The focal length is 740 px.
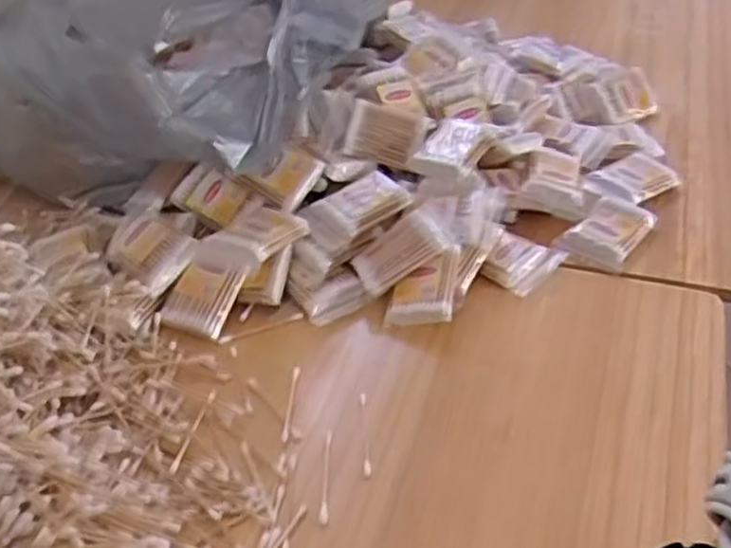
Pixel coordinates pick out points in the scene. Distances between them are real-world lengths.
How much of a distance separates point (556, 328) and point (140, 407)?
12.98 inches

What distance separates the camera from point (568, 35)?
1380mm

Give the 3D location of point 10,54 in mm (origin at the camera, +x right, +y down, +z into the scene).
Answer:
(-322, -199, 689)

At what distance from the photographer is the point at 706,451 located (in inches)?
19.89

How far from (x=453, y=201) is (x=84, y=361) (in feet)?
1.096

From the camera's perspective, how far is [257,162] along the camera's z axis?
0.676 meters

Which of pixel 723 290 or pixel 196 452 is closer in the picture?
pixel 196 452

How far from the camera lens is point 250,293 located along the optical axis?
25.10 inches

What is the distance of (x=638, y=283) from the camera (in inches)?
25.27

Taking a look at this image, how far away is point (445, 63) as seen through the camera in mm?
782

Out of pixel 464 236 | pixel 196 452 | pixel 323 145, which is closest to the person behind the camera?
pixel 196 452

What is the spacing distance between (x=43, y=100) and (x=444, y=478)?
1.567 feet

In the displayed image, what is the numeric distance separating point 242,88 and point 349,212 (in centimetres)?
14.8

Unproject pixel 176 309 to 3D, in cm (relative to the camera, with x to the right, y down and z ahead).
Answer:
(-15.6, 2.9, 62.0)

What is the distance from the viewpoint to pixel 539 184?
2.262 ft

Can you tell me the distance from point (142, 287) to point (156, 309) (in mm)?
22

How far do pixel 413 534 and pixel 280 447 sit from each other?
0.371 feet

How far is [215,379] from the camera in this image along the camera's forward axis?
58.5 cm

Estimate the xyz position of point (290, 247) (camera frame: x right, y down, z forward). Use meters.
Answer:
(-0.065, -0.023, 0.646)

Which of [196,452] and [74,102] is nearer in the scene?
[196,452]

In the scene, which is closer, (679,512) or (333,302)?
(679,512)

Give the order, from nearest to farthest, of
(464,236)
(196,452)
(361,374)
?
(196,452) → (361,374) → (464,236)

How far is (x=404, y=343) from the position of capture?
59.9 cm
